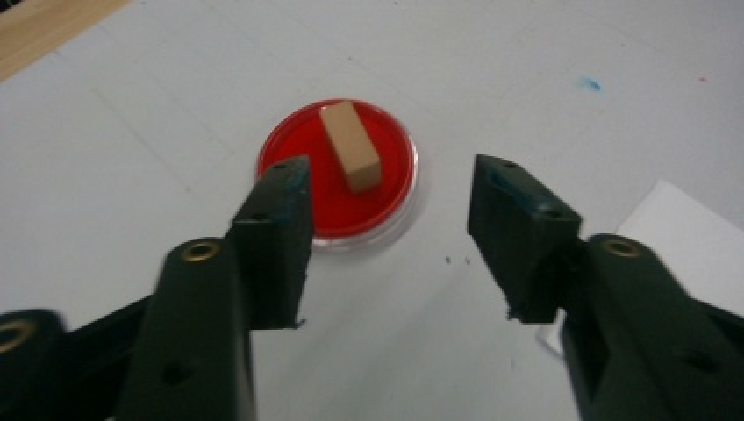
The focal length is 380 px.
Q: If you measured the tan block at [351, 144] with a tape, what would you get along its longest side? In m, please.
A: 0.040
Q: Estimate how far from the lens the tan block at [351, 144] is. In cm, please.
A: 16.1
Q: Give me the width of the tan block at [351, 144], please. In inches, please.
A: 0.6
